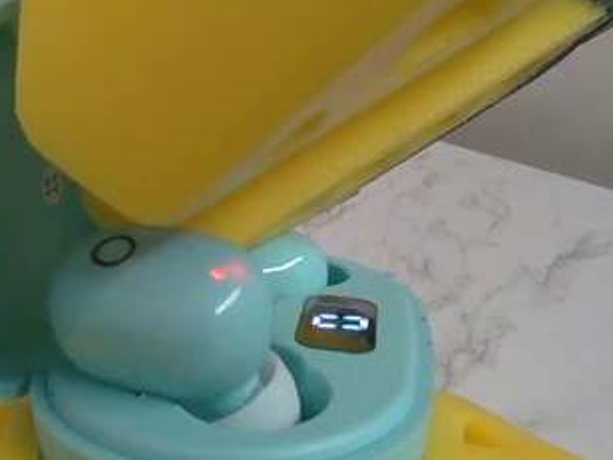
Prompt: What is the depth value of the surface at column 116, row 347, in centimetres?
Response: 7.1

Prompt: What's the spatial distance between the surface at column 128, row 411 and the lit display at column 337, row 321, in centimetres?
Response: 2.8

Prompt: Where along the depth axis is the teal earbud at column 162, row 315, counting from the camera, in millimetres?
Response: 70

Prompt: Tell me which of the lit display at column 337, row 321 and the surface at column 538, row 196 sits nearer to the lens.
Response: lit display at column 337, row 321

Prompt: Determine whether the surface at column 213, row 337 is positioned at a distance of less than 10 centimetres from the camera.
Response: Yes.

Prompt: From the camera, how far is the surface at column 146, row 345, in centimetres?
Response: 7.0

